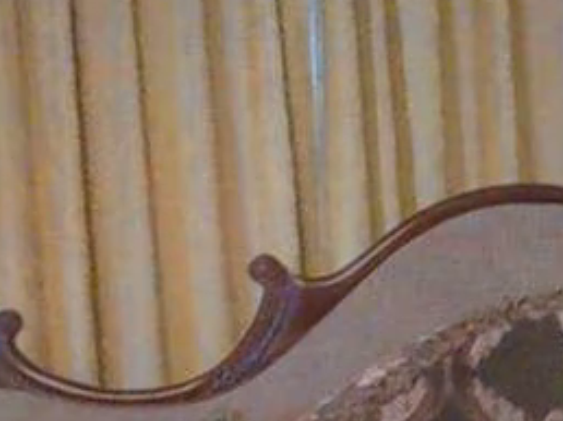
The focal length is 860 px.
distance camera to the spot at pixel column 197, row 310: 2.30 m
the spot at pixel column 487, row 411 range from camera: 1.44 m
the spot at pixel column 516, row 332 camera range: 1.47 m
more distant of the spot at pixel column 125, row 249 / the spot at pixel column 498, row 219: the spot at pixel column 125, row 249
nearest to cam (the spot at pixel column 190, row 389|the spot at pixel column 537, row 363): the spot at pixel column 537, row 363
